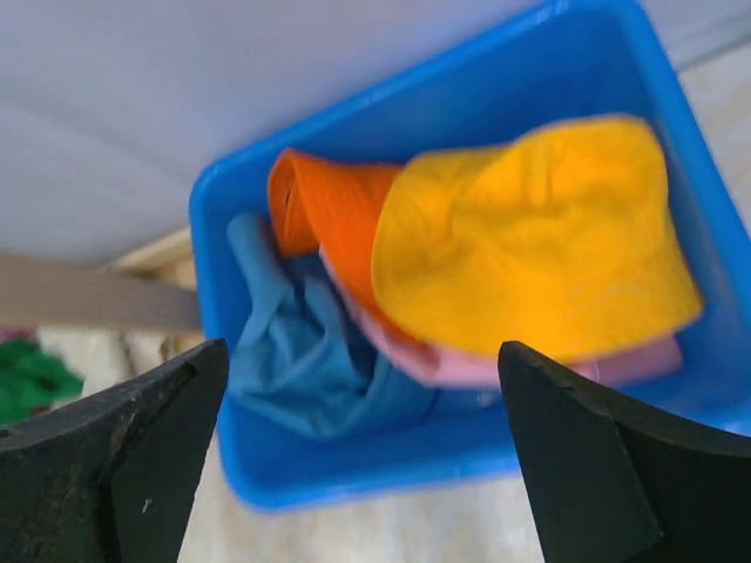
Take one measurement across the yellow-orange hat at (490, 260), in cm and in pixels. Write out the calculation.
Actual span: about 21.2 cm
Edges: (373, 288), (672, 219)
Span in pixels = sqrt((672 - 373)^2 + (288 - 219)^2) = 307 px
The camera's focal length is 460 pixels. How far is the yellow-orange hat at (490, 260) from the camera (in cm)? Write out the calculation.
Depth = focal length * actual span / span in pixels = 460 * 21.2 / 307 = 31.8 cm
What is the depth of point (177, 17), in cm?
29.0
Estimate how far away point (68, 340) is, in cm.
54.1
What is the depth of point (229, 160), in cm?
41.4
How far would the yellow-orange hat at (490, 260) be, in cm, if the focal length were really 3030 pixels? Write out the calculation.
Depth = focal length * actual span / span in pixels = 3030 * 21.2 / 307 = 209.2 cm
